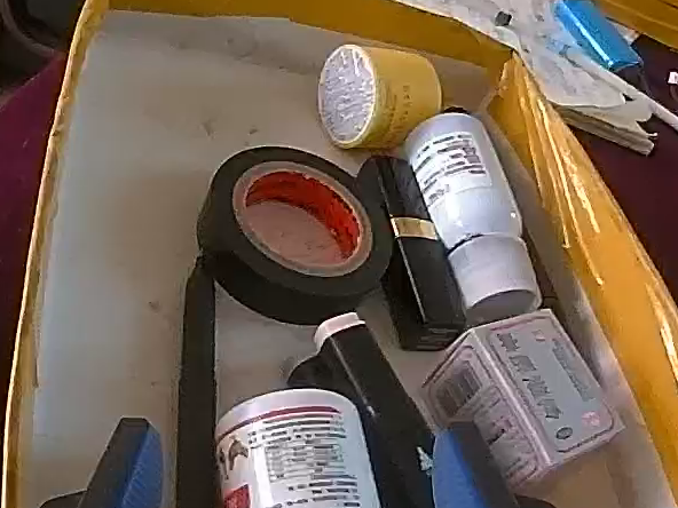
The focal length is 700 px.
Give a pixel on a black lipstick tube, and its distance along the optical axis in inches. Write "skip" for anything that's not in the picture.
Answer: (x=415, y=264), 9 inches
Is there a small medicine box in this image?
Answer: Yes
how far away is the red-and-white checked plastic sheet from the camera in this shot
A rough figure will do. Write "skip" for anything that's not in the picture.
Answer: skip
long black pen visible?
Answer: Yes
